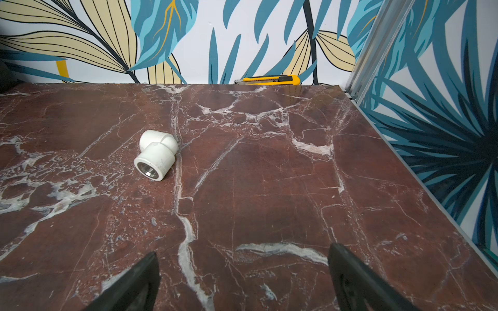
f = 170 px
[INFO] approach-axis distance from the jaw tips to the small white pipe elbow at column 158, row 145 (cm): 13.9
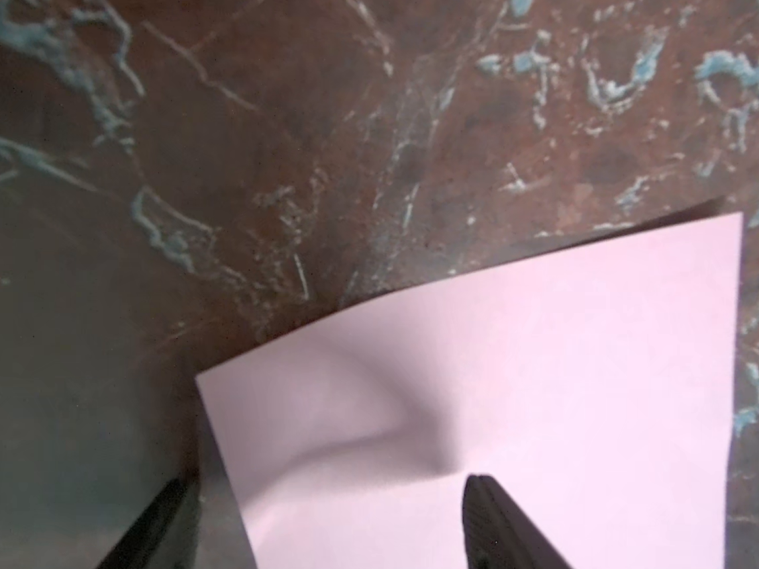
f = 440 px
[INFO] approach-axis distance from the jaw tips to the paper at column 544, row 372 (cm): 1.6
